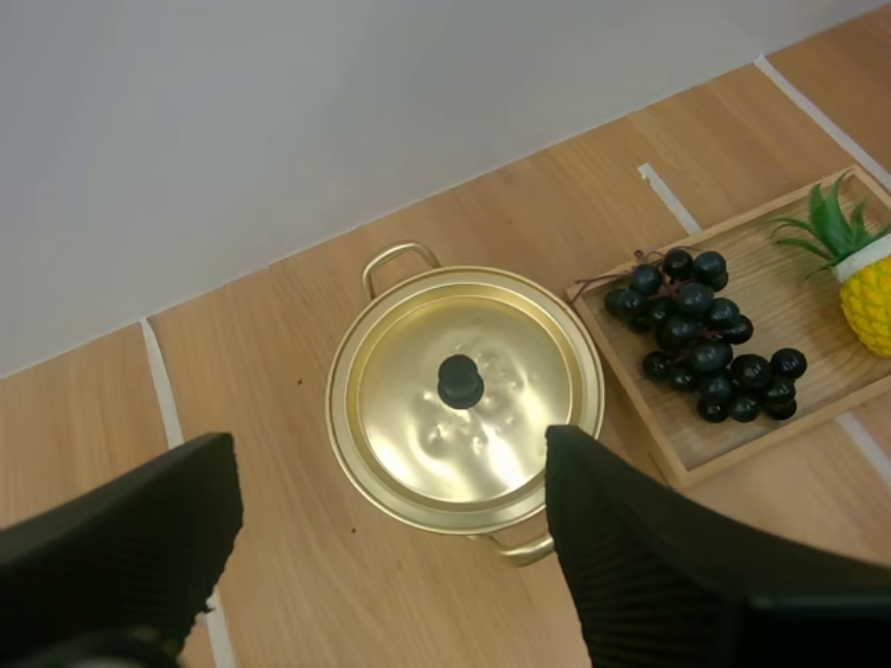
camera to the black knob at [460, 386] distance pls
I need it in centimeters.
30.5 cm.
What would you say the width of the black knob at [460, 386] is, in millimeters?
25 mm.
